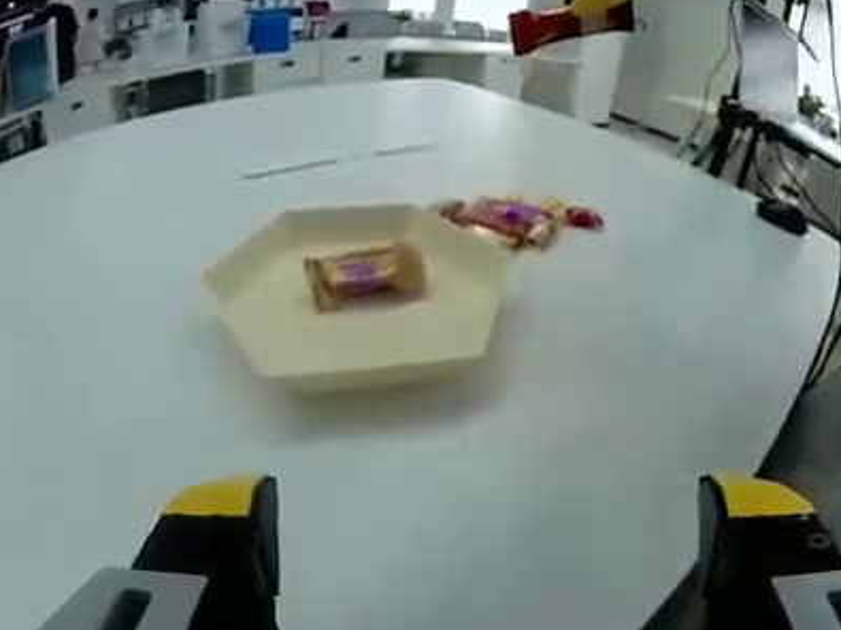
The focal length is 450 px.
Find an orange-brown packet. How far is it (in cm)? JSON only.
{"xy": [365, 275], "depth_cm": 28.7}
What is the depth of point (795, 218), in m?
0.579
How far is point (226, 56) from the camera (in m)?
1.915
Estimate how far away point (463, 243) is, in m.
0.342
